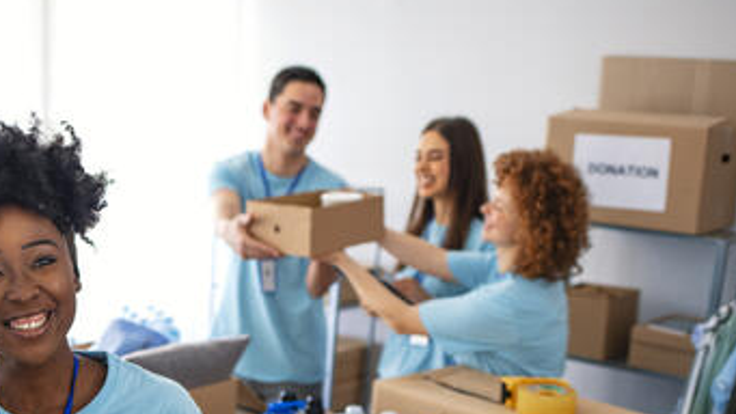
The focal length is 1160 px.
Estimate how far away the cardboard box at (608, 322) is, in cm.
367.2
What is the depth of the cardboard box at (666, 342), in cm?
350.2
